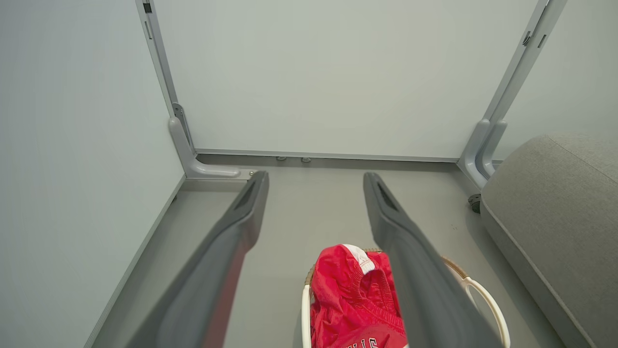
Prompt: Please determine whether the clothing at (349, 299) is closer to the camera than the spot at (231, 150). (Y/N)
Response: Y

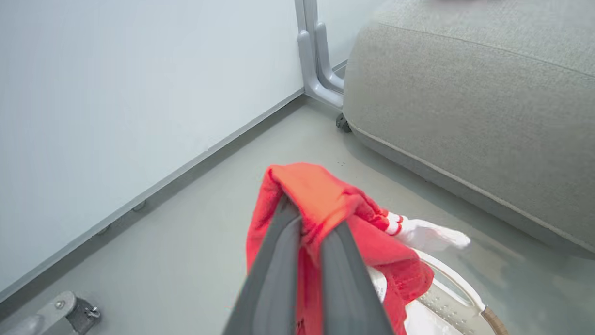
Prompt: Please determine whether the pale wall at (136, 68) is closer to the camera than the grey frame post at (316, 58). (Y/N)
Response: Y

